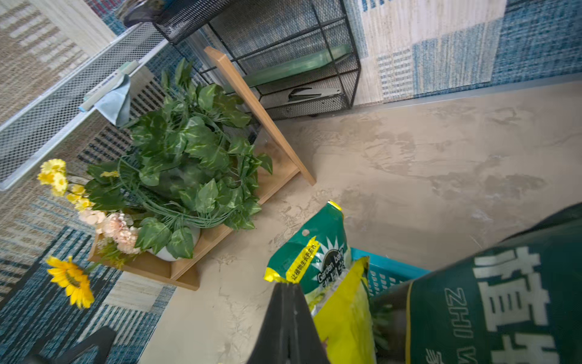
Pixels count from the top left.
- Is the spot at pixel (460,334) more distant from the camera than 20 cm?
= Nope.
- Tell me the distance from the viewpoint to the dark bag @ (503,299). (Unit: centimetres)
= 9.2
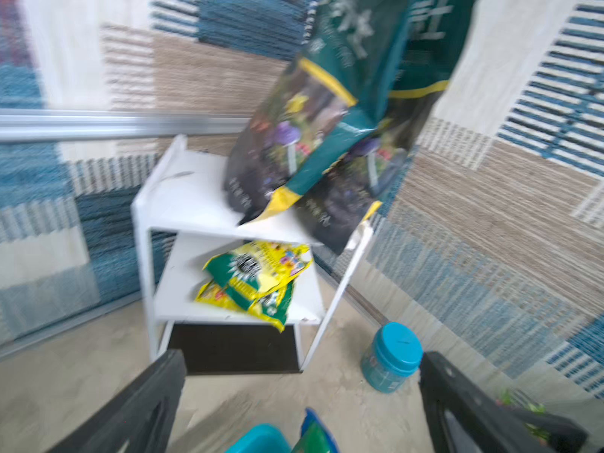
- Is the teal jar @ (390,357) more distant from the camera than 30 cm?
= Yep.
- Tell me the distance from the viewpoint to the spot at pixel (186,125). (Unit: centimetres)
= 46.8
